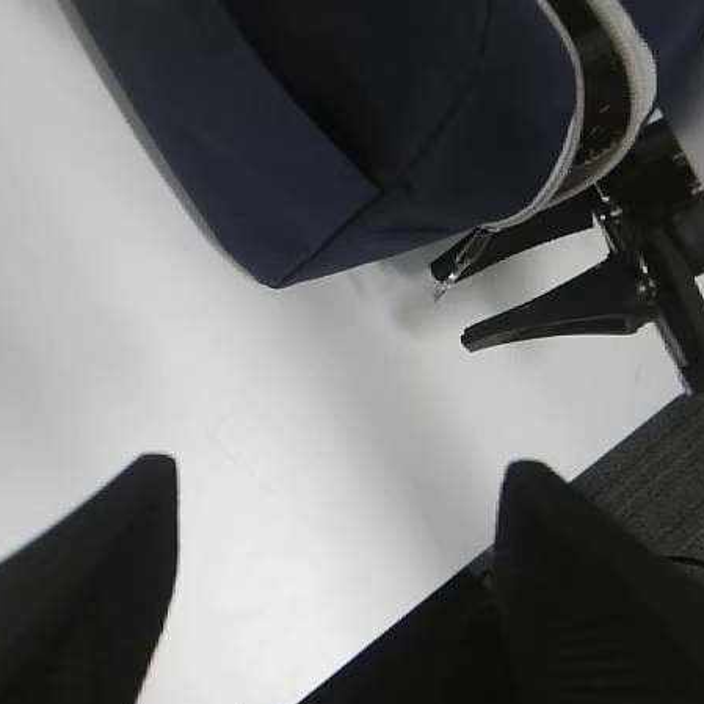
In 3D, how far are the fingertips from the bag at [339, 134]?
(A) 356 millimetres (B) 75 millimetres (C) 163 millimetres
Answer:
C
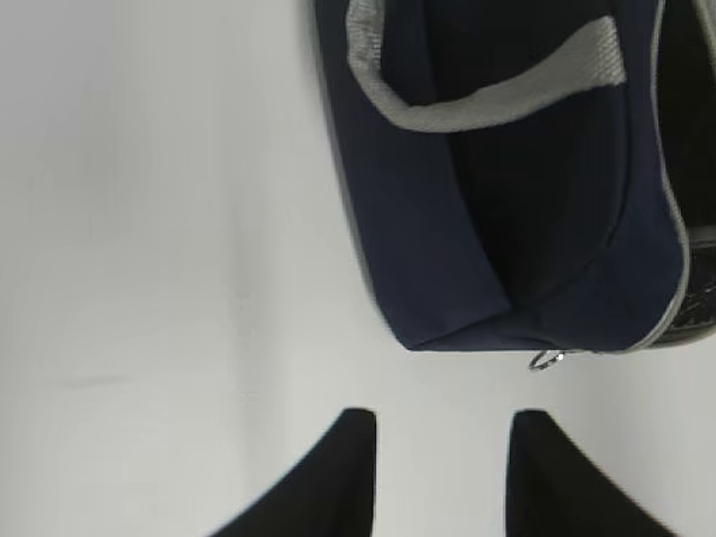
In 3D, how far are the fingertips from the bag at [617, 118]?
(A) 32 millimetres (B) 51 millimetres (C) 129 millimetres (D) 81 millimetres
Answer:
C
